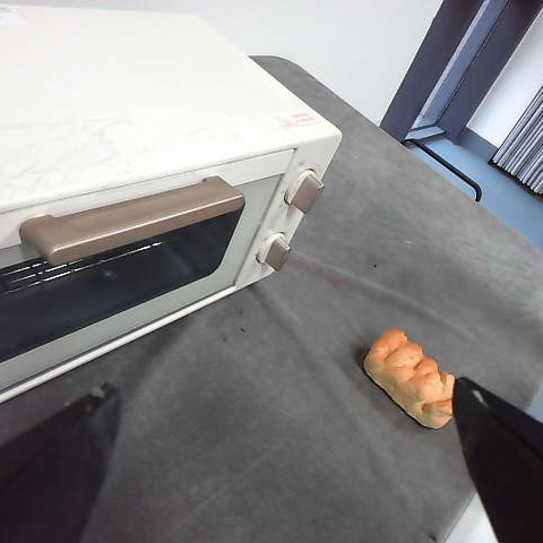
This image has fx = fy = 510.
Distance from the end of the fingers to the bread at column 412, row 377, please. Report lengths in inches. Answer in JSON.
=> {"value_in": 16.2}
